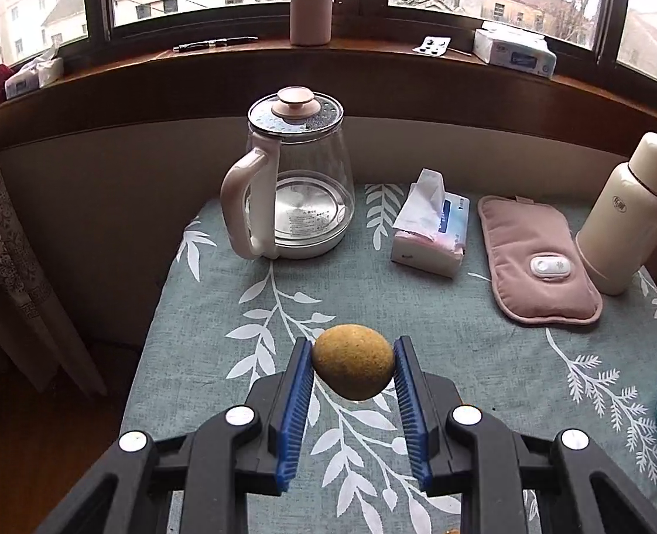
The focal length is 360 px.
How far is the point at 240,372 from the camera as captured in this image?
1.168ft

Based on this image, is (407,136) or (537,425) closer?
(537,425)

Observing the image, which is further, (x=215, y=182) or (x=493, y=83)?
(x=215, y=182)

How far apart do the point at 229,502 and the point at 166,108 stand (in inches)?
24.89

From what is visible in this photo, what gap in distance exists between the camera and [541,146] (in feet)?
1.827

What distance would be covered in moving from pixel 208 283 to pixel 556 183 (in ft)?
2.169

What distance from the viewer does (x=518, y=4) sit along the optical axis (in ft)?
1.621

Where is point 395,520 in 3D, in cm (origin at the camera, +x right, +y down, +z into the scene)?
(5.6, 22.9, 26.1)

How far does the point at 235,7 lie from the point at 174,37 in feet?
0.412

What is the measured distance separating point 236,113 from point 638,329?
726 mm

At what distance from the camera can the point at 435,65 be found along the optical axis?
478mm

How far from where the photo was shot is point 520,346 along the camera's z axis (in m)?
0.381

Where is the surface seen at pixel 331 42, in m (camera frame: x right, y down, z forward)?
(0.000, -0.361, 0.500)

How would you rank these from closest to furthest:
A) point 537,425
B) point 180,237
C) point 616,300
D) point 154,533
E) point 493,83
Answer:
1. point 154,533
2. point 537,425
3. point 616,300
4. point 493,83
5. point 180,237

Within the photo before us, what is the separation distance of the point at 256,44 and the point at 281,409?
574 millimetres

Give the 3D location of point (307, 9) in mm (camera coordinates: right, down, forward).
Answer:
(-39, -381, 435)

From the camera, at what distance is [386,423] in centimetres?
32.9

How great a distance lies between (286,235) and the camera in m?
0.455

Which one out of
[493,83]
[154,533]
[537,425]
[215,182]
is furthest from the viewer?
[215,182]

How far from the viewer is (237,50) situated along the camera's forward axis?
0.474 m

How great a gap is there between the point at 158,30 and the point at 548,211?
0.777 meters

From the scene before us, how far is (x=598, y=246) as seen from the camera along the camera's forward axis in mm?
422

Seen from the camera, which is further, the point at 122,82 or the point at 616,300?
the point at 122,82
